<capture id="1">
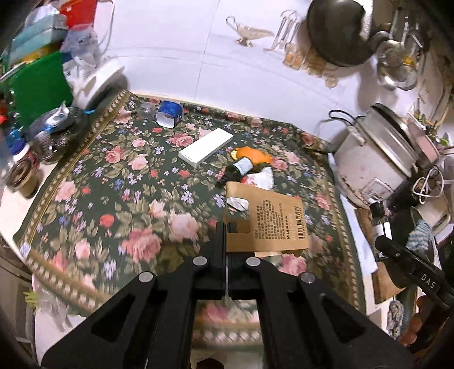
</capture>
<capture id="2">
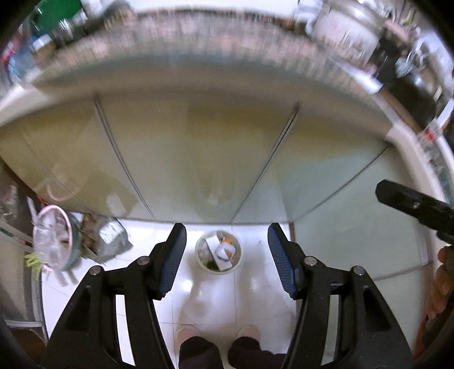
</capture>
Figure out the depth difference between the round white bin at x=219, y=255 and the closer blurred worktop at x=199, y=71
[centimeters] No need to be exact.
around 46 centimeters
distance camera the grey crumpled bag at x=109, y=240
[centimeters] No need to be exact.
around 63 centimeters
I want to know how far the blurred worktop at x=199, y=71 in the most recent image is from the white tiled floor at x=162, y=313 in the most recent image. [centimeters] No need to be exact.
around 85 centimeters
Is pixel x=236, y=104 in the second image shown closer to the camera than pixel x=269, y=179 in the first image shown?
yes
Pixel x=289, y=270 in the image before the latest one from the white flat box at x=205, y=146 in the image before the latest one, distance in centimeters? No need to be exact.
around 31 centimeters
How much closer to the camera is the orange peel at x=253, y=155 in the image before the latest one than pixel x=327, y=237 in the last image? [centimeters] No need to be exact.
19 centimeters
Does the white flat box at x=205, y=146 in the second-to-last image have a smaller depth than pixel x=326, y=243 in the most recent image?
yes
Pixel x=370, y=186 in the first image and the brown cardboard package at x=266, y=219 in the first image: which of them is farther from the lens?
pixel x=370, y=186 in the first image
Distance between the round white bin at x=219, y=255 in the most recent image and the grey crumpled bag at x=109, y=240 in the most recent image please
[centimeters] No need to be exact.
around 50 centimeters
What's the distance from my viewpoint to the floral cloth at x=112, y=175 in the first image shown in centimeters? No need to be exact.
around 29 centimeters
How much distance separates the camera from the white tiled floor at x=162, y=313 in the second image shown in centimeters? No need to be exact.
around 57 centimeters
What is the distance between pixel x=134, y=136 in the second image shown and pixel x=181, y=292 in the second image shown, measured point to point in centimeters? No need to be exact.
around 67 centimeters
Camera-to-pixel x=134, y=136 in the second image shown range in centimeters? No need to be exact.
around 29 centimeters
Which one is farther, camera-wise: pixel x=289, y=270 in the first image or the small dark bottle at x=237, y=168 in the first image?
the small dark bottle at x=237, y=168 in the first image
